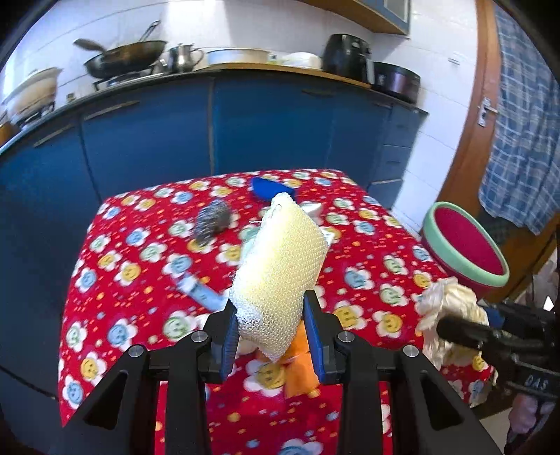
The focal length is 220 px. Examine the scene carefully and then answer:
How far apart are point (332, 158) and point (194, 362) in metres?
0.919

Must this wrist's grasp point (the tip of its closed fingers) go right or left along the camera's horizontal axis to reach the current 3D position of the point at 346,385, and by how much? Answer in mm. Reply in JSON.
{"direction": "right", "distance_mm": 23}

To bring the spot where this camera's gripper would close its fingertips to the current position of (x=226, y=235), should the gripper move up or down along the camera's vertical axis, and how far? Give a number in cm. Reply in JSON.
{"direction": "up", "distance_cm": 4.1}

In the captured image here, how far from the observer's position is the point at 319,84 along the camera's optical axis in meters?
0.590

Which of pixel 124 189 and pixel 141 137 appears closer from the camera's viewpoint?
pixel 141 137

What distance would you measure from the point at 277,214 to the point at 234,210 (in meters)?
0.238

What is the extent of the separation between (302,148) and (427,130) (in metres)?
0.937

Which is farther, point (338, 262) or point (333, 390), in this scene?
point (338, 262)

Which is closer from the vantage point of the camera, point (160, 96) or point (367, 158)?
point (160, 96)

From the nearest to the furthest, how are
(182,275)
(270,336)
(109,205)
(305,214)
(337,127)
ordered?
(270,336)
(305,214)
(182,275)
(109,205)
(337,127)

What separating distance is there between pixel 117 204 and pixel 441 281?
1.637ft

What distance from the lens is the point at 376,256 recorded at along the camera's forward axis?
0.964 ft

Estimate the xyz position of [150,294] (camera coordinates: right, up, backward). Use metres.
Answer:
(-0.147, -0.066, -0.220)

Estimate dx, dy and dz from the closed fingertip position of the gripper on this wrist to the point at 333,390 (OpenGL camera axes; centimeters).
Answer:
(5.4, -10.6, -3.0)

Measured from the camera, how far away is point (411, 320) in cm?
21.5

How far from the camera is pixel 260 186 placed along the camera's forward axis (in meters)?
0.358

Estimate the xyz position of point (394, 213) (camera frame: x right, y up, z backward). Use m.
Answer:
(0.881, 0.188, -1.407)

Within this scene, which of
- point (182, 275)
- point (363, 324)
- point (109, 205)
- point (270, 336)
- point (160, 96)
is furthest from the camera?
point (160, 96)

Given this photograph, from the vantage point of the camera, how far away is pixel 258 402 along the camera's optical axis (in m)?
0.150

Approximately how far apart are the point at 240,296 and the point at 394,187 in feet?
4.823

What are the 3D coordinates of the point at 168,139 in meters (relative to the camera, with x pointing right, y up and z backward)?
(-0.295, 0.277, -0.504)

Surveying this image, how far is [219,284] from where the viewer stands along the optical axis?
0.242 m

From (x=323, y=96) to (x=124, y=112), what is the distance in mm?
637

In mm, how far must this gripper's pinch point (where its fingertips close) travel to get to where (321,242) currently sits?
45

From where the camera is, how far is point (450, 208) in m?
0.396

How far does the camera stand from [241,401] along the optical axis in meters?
0.149

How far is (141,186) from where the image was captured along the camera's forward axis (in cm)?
54.3
